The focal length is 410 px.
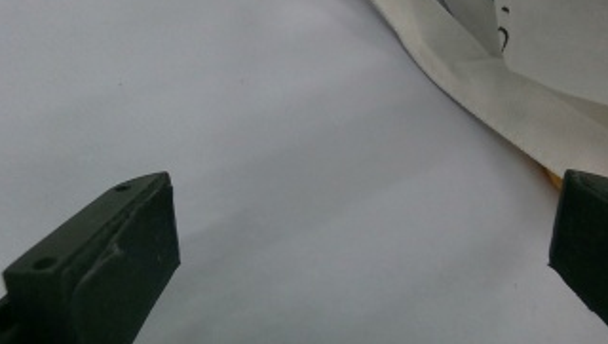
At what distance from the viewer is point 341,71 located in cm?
16.1

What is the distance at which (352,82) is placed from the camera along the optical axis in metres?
0.16

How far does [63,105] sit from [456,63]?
0.476ft

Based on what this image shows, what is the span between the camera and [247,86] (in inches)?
5.93

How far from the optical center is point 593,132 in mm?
145

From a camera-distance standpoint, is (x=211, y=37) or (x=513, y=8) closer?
(x=513, y=8)

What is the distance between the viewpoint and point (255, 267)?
134 millimetres

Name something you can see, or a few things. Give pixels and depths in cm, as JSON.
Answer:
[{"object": "cloth bag", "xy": [605, 38], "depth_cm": 9.2}]

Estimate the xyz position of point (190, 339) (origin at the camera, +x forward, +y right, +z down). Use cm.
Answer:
(12.5, -3.3, 4.9)

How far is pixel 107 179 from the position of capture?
5.19 inches

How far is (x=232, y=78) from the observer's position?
0.15 meters

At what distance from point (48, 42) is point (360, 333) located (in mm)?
141

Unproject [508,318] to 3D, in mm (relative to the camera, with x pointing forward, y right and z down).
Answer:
(149, 75, 54)

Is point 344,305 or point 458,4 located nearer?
point 344,305

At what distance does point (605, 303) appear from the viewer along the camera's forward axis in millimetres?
76

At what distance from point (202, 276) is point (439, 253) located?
8.3cm

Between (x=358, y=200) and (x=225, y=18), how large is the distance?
85 millimetres

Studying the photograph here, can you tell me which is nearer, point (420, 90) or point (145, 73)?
point (145, 73)
